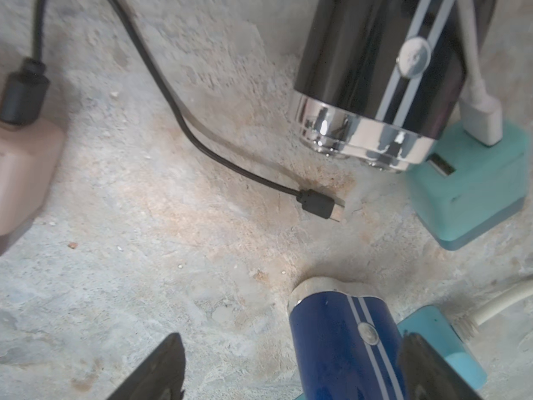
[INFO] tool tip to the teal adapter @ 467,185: 82 mm.
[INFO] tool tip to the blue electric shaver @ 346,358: 42 mm.
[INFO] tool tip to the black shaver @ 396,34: 96 mm.
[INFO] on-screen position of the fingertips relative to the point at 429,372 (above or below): Above.
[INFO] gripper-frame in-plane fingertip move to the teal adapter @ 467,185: Right: 64 mm, then up: 39 mm.
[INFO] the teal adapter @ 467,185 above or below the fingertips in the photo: Above.
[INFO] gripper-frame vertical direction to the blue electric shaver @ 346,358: Down.
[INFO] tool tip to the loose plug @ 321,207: 58 mm.
